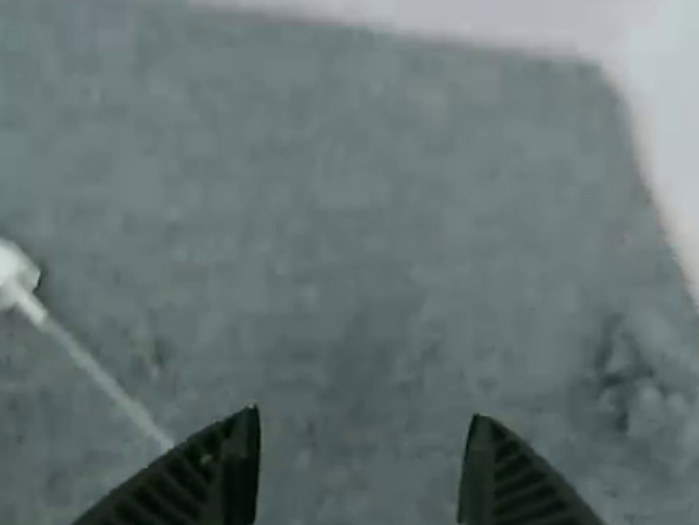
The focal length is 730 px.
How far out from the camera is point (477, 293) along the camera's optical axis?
0.417m

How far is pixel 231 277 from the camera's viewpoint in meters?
0.368

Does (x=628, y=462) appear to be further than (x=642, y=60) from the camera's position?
No

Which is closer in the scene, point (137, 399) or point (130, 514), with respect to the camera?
point (130, 514)

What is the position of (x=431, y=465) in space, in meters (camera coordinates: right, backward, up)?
(0.039, -0.350, -0.098)

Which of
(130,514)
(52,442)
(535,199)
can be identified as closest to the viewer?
(130,514)

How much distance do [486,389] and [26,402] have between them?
8.76 inches

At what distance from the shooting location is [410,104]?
18.79 inches

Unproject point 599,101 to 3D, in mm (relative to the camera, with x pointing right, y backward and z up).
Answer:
(180, -540, 116)

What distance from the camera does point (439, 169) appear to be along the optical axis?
0.459 meters

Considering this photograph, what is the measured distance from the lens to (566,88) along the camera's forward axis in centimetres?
53.1

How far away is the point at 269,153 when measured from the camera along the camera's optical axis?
42.4 centimetres

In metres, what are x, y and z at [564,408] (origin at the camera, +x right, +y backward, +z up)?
(0.116, -0.395, -0.079)

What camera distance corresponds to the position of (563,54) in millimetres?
546

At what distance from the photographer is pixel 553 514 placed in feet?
0.333

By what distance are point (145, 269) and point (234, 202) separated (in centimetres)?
6.7

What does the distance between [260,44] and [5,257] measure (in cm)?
20.9

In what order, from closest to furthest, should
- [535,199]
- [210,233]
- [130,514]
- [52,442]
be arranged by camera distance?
[130,514]
[52,442]
[210,233]
[535,199]

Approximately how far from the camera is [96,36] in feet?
1.353

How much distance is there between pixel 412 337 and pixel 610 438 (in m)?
0.121

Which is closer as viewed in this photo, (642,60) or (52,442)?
(52,442)

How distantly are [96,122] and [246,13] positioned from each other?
0.121 metres

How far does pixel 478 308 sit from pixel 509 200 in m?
0.088
